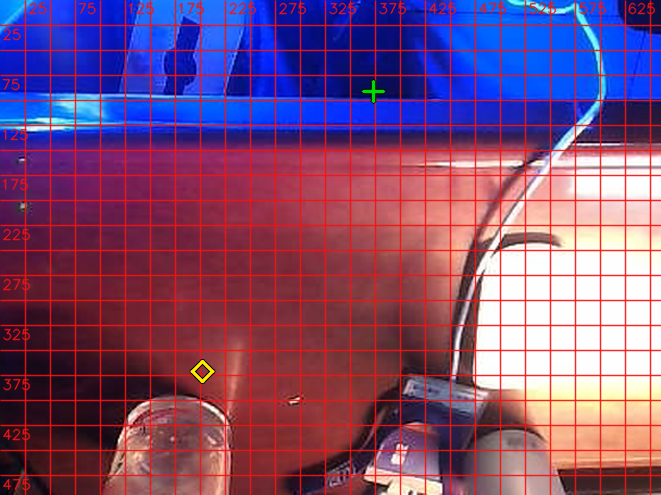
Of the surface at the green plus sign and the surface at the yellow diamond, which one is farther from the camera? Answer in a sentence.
Out of the surface at the yellow diamond and the surface at the green plus sign, the one further from the camera is the surface at the green plus sign.
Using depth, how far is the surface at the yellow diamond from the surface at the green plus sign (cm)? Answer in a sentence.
The real-world distance between the surface at the yellow diamond and the surface at the green plus sign is approximately 57.9 centimetres.
